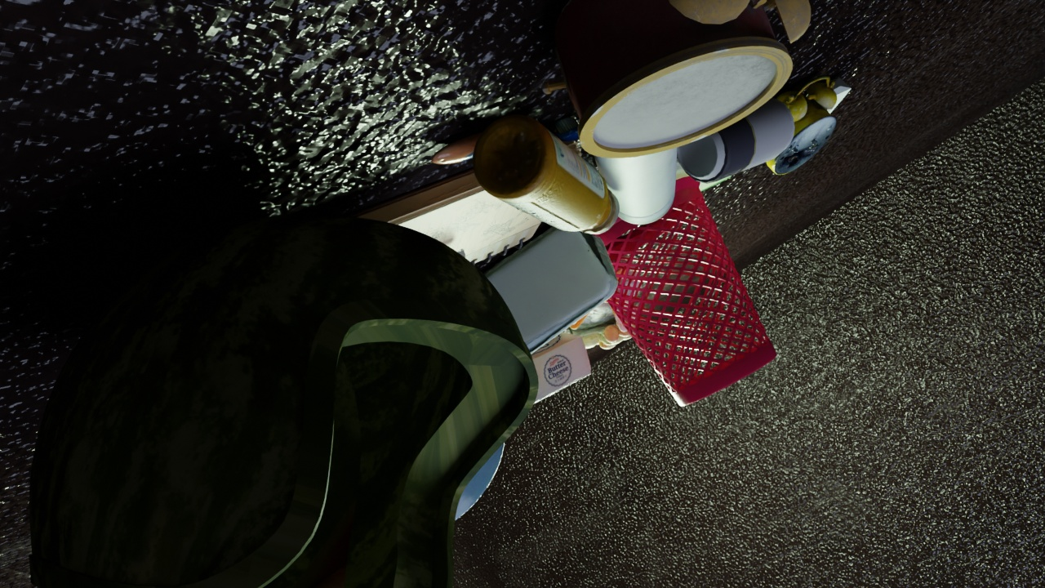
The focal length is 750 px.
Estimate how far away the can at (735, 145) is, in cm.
73.2
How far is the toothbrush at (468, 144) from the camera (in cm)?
51.3
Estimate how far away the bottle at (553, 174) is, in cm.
53.6
